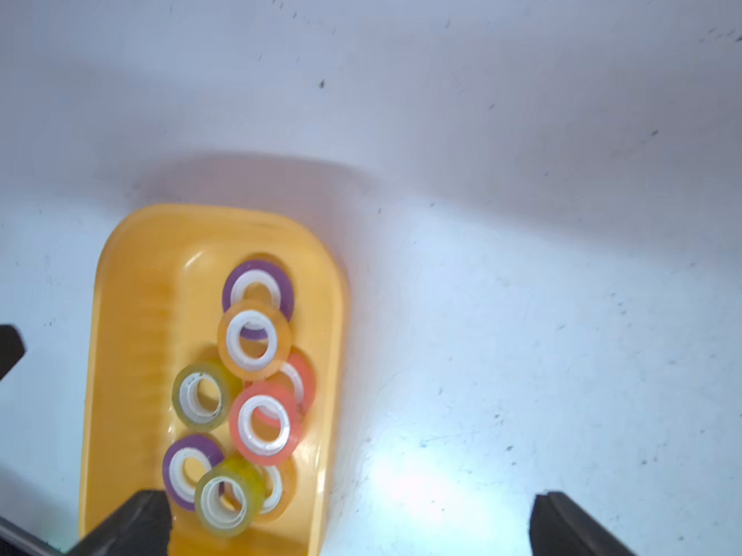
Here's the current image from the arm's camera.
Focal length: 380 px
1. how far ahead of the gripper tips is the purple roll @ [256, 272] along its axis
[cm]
around 18.7 cm
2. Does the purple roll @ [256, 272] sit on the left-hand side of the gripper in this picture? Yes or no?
yes
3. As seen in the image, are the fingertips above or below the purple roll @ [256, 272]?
below
